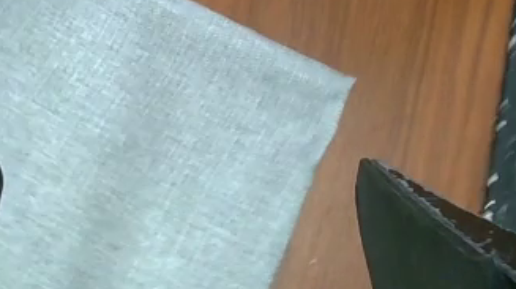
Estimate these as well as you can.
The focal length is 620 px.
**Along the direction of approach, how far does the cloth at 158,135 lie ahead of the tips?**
11.0 centimeters

